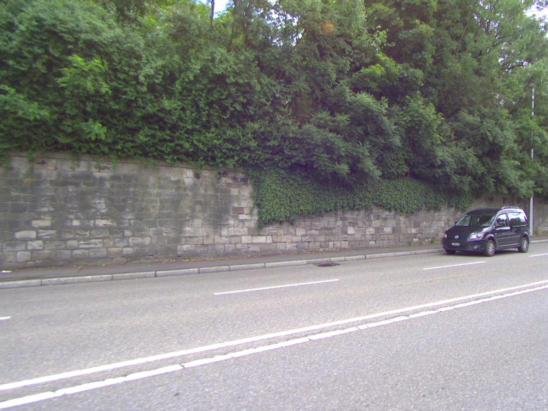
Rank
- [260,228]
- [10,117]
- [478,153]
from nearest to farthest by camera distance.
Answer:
1. [10,117]
2. [260,228]
3. [478,153]

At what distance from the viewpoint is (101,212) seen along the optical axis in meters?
10.3

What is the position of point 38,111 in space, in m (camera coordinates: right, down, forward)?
(-5.76, -2.23, 9.06)

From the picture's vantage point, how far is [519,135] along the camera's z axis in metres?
20.7

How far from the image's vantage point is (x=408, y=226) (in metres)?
16.2

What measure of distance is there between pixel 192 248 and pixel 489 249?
446 inches

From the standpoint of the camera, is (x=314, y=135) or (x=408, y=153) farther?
(x=408, y=153)

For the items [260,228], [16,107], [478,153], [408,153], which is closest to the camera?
[16,107]

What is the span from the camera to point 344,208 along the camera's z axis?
1420cm

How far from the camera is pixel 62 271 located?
8712 millimetres

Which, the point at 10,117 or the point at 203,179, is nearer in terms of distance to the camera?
the point at 10,117

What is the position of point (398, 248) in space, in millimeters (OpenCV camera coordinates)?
(4891, 1630, 13585)

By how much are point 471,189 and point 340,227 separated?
9.38m

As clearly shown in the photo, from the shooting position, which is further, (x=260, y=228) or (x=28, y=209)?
(x=260, y=228)

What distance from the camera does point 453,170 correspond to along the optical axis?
1705 cm

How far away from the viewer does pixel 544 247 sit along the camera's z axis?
14744mm

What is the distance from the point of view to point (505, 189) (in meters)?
20.0

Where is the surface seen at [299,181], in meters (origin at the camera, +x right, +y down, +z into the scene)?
(0.98, -0.86, 13.13)

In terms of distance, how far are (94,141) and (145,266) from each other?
12.1 ft

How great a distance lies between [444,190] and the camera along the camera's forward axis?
17499 mm

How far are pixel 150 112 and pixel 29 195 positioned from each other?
3780mm

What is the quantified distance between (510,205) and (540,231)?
423 centimetres

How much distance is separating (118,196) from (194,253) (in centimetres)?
274
